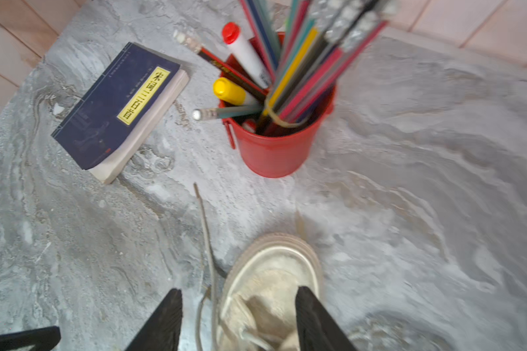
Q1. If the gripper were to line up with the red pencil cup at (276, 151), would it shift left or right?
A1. Right.

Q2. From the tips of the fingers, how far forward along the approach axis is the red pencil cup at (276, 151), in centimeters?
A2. About 12.6 centimeters.

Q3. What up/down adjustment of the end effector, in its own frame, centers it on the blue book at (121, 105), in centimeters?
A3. 2.7 centimeters up.

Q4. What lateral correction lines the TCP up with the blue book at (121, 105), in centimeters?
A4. 17.6 centimeters to the left.

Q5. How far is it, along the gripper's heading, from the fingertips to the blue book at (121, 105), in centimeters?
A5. About 26.7 centimeters.

